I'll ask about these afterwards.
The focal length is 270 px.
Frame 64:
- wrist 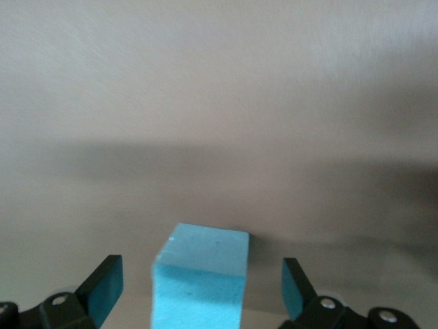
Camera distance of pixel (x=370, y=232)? About 20.8 cm from the camera.
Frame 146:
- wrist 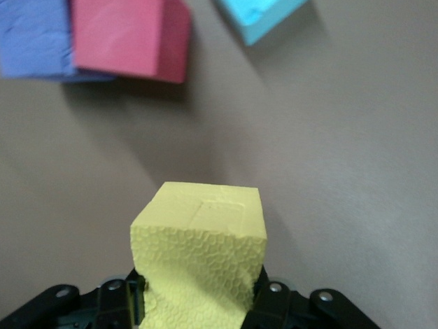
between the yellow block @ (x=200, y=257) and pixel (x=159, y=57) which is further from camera Farther: pixel (x=159, y=57)
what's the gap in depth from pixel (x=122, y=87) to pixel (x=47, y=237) 4.9 cm, approximately.
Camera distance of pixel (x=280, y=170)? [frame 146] Estimated at 23.7 cm.
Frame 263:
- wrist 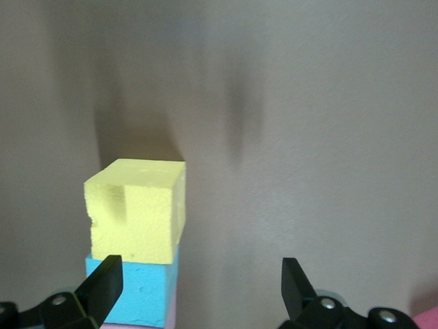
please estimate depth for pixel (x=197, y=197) I'd estimate 24.2 cm.
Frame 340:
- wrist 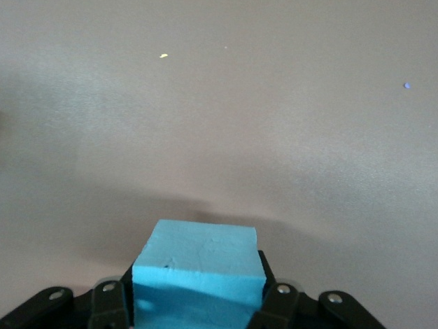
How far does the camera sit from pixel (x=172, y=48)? Its depth is about 21.3 cm.
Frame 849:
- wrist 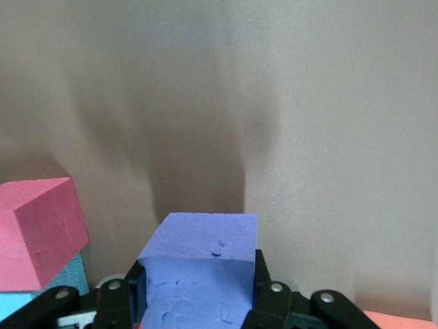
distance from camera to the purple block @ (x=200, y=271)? Roughly 12.6 cm.
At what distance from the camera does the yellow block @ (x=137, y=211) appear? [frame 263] It's about 17.6 cm away.
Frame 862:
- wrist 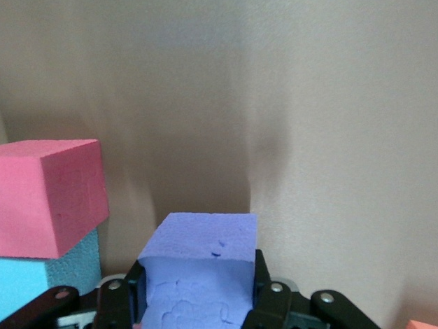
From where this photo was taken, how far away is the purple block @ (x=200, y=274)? 12.6 cm.
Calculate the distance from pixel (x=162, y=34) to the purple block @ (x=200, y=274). roughly 14.8 cm
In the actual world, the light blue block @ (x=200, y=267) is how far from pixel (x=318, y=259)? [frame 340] approx 15.0 cm
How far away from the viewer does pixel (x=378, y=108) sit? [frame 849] It's roughly 18.8 cm from the lens.
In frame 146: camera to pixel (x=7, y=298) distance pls 32.2 cm from the camera.
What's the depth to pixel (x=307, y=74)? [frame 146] 21.7 cm, roughly.
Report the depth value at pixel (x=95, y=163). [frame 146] Depth: 26.4 cm.
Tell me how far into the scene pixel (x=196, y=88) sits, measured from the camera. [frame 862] The camera is 18.2 cm from pixel (x=196, y=88).
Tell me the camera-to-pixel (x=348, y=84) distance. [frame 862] Close to 17.4 cm.
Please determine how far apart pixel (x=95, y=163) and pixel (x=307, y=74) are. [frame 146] Approximately 20.9 cm.
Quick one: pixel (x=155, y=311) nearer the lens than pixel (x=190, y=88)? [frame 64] yep
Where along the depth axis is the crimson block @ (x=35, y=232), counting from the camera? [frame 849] Roughly 17.8 cm.
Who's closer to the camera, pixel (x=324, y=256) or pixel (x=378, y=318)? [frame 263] Looks like pixel (x=378, y=318).
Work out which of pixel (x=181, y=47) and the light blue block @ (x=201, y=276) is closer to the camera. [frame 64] It's the light blue block @ (x=201, y=276).
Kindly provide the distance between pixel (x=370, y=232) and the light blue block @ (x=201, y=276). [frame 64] They're about 13.6 cm apart.
